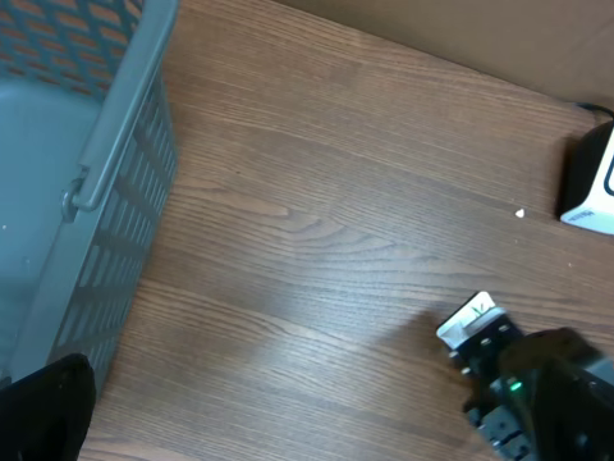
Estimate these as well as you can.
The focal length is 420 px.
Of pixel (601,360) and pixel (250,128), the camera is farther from pixel (250,128).
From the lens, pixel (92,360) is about 13 inches away.
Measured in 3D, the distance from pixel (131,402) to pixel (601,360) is 17 inches.
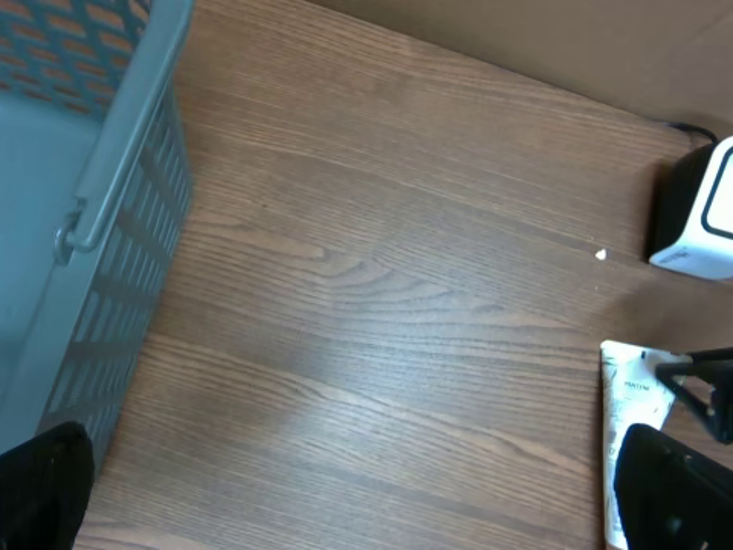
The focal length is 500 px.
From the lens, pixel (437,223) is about 20 inches away.
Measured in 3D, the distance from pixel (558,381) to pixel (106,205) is 18 inches.
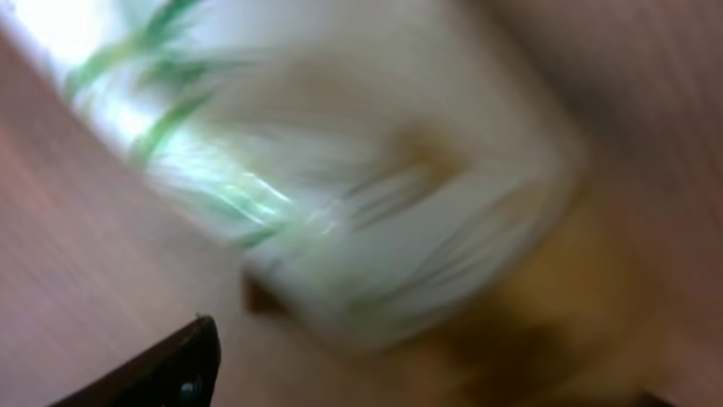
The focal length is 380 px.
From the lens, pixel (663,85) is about 3 inches away.
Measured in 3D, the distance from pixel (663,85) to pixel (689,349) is 3 inches.
